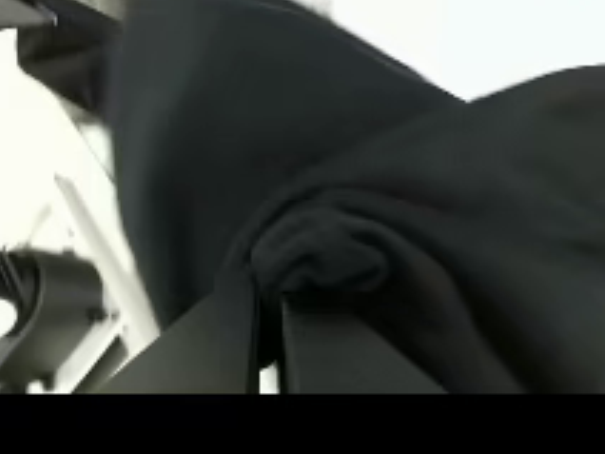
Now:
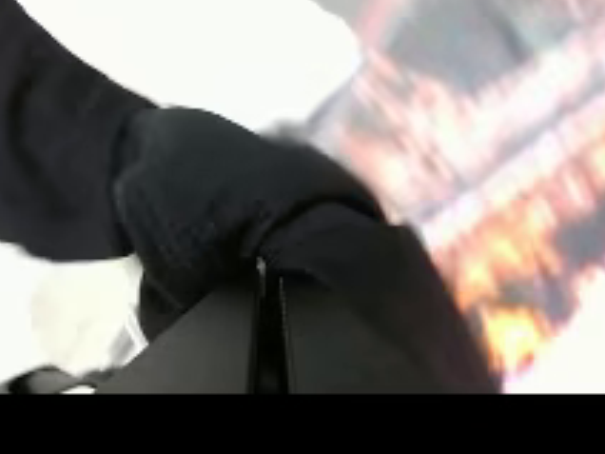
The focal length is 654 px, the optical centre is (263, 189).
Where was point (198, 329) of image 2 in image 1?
on the gripper
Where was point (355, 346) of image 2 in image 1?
on the gripper
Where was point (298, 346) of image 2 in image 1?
on the gripper
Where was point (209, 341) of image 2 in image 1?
on the gripper
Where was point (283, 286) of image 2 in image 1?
on the gripper
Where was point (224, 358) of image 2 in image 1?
on the gripper
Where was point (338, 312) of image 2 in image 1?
on the gripper
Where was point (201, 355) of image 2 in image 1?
on the gripper
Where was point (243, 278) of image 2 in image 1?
on the gripper
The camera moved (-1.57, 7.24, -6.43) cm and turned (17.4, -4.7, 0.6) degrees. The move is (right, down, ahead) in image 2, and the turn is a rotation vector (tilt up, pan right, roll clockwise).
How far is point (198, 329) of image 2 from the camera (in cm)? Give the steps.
Same point in image 1: it moves with the camera, so can't triangulate
Estimated depth ~ 14.4 cm
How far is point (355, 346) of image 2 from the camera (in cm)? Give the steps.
Same point in image 1: it moves with the camera, so can't triangulate
Estimated depth ~ 13.7 cm
